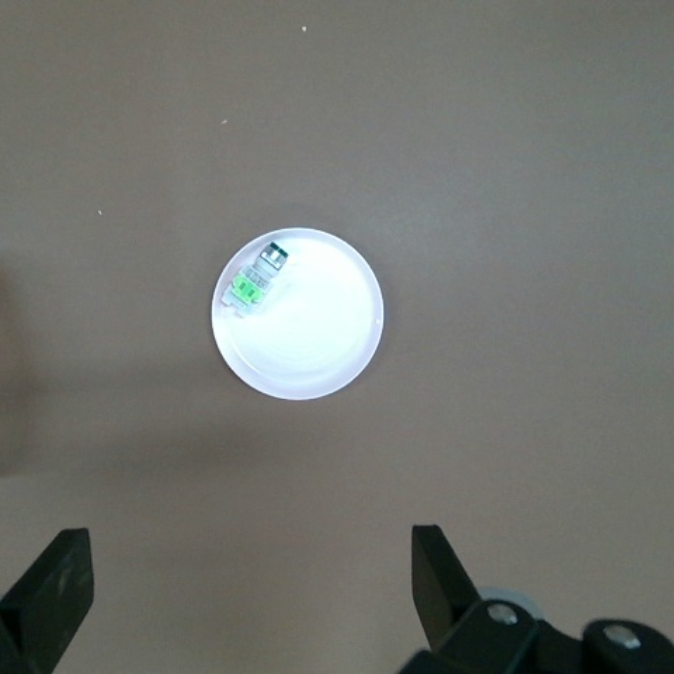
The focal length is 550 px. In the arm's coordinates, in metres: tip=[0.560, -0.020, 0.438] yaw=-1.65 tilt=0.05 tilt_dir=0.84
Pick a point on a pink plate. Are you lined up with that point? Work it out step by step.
Pink plate: at (313, 346)
Going straight down, the gripper lands at: (292, 360)
Error right in the picture ≈ 0.024 m
Error up in the picture ≈ 0.016 m
Picture right, in the arm's axes = (cos(yaw), sin(yaw)) = (cos(-1.65), sin(-1.65)) = (-0.079, -0.997)
Picture up, in the arm's axes = (-sin(yaw), cos(yaw)) = (0.997, -0.079)
Move = error right * picture right + error up * picture up = 0.024 * (-0.079, -0.997) + 0.016 * (0.997, -0.079) = (0.014, -0.025) m
Target = tip + move = (0.560, -0.020) + (0.014, -0.025) = (0.574, -0.045) m
Distance to move = sqrt(0.014^2 + (-0.025)^2) = 0.029 m
Lined up (within 0.02 m)? 0.029 >= 0.02, so no
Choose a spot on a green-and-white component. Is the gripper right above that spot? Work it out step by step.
Green-and-white component: at (256, 280)
Going straight down, the gripper lands at: (292, 360)
Error right in the picture ≈ -0.035 m
Error up in the picture ≈ 0.088 m
Picture right, in the arm's axes = (cos(yaw), sin(yaw)) = (cos(-1.65), sin(-1.65)) = (-0.079, -0.997)
Picture up, in the arm's axes = (-sin(yaw), cos(yaw)) = (0.997, -0.079)
Move = error right * picture right + error up * picture up = -0.035 * (-0.079, -0.997) + 0.088 * (0.997, -0.079) = (0.091, 0.028) m
Target = tip + move = (0.560, -0.020) + (0.091, 0.028) = (0.651, 0.008) m
Distance to move = sqrt(0.091^2 + 0.028^2) = 0.095 m
Lined up (within 0.02 m)? 0.095 >= 0.02, so no
